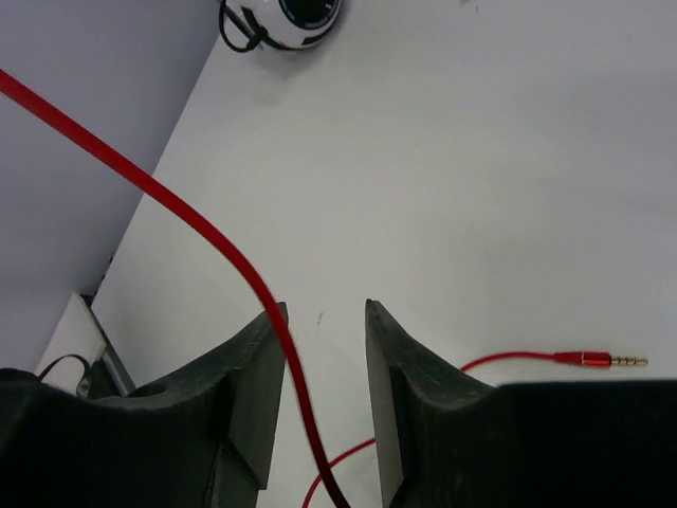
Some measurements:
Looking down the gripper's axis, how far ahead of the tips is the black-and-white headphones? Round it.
33 cm or so.
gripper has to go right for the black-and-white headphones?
No.
